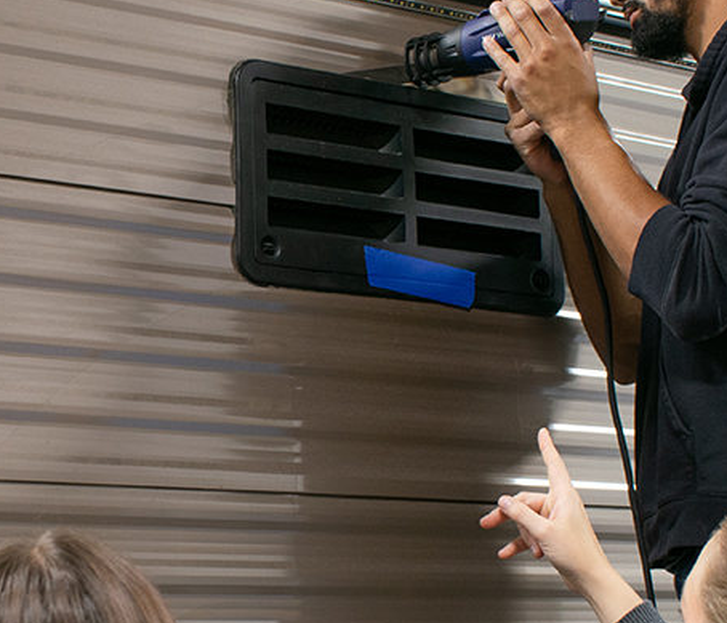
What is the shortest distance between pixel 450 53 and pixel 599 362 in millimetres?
601

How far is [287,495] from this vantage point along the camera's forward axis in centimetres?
204

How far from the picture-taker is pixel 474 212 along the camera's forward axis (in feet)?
7.64

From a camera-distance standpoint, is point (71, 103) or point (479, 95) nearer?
point (71, 103)

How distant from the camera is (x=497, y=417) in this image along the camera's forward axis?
2283 mm

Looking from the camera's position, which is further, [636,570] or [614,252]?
[636,570]

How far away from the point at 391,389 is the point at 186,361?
0.35m

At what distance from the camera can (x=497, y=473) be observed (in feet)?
7.41

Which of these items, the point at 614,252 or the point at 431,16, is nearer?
the point at 614,252

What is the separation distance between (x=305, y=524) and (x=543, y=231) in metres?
0.69

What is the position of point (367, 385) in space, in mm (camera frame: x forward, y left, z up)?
(2154, -6, -114)

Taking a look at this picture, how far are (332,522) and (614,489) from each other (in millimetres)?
562

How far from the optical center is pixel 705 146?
74.5 inches

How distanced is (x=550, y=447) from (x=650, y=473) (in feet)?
0.49

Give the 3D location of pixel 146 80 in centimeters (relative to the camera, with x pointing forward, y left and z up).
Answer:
(204, 32, 33)

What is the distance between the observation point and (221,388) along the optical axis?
6.63 feet

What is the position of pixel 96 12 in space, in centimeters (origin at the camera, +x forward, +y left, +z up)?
(202, 38, 43)

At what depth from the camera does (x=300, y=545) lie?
2037 millimetres

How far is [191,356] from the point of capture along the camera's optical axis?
2.00 metres

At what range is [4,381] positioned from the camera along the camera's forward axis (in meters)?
1.86

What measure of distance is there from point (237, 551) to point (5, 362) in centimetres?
42
